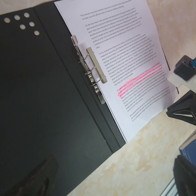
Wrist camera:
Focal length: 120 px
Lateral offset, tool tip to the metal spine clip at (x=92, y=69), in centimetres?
Best guess: 4.3 centimetres left.

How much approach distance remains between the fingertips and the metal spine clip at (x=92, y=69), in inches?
About 7.2 inches.

